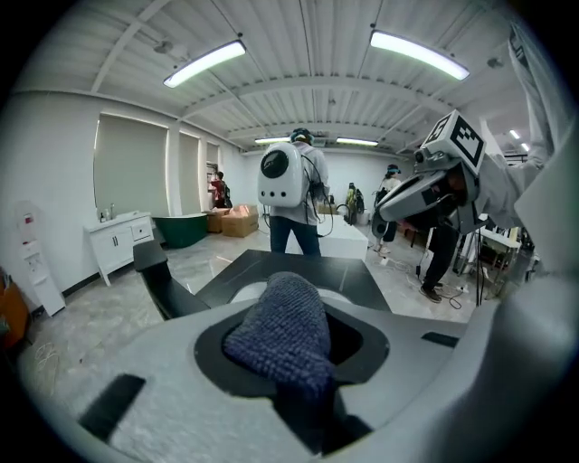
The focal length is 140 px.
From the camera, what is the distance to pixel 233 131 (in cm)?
335.1

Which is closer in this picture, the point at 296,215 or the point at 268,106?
the point at 296,215

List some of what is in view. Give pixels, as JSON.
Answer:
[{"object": "blue cloth", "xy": [280, 325]}]

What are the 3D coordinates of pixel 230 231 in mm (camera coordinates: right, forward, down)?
(-1314, 2945, 34)

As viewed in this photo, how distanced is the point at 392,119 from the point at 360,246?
3294 mm

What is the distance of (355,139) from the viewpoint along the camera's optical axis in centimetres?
309.0

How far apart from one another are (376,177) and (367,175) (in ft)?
1.11

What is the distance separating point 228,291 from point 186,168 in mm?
3708

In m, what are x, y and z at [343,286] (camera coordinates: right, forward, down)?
(0.153, 0.351, 0.156)

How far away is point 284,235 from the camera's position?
1159 millimetres

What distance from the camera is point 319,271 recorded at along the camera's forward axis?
419 mm

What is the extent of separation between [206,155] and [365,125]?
4336 millimetres

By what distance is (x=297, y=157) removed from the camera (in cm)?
78.0

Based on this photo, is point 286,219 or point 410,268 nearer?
point 286,219

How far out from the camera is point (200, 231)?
2635mm

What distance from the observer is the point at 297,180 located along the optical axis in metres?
0.79

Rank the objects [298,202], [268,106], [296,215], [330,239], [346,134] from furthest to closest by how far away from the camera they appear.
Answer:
[346,134]
[268,106]
[330,239]
[296,215]
[298,202]

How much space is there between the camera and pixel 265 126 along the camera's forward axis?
3184 mm
